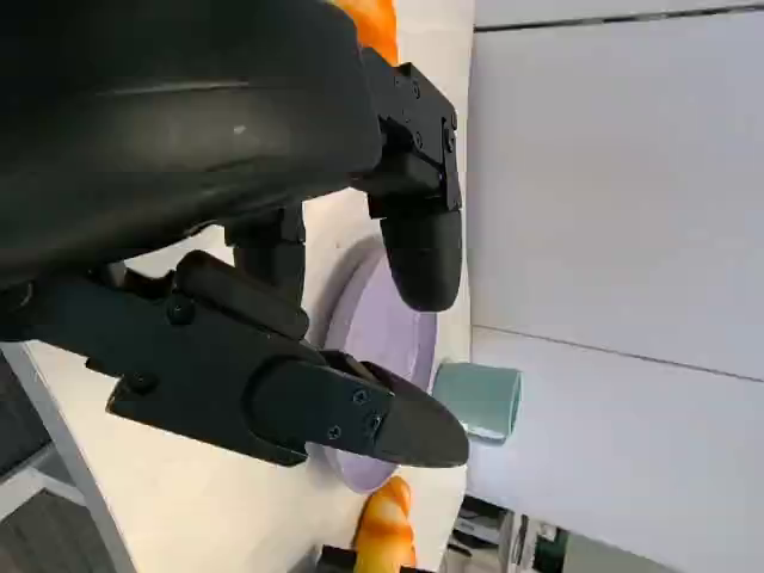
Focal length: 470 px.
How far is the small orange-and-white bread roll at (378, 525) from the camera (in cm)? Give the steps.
Physical span ≈ 4.5 cm
Edges: (360, 526), (409, 524)
Apparent span = √((409 − 360)² + (526 − 524)²) = 49 px
Depth = focal length × physical span ÷ apparent span = 470 × 4.5 ÷ 49 = 43.2 cm
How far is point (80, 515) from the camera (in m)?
0.878
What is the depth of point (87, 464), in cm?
16.4
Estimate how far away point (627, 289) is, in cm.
59.3
